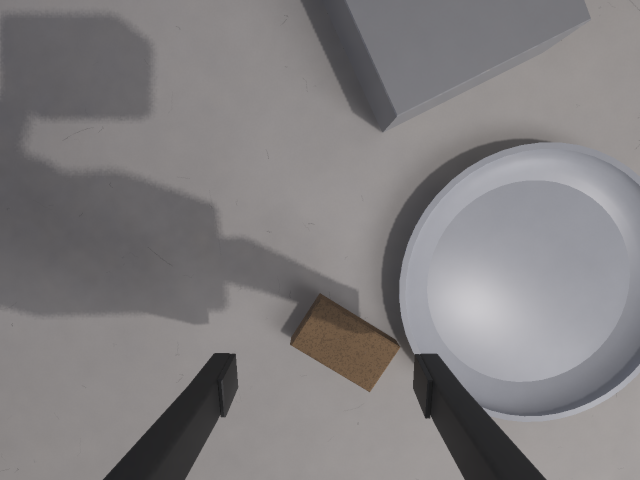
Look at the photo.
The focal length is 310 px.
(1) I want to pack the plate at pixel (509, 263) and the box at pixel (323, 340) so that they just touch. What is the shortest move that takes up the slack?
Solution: 0.5 cm
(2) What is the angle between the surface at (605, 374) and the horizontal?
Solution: 30°
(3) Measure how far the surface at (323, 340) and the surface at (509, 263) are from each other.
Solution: 11.0 cm
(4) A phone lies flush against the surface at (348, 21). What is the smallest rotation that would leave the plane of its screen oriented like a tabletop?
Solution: 89°
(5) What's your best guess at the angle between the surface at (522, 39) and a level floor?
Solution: 0°
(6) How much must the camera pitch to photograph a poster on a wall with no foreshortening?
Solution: 84°
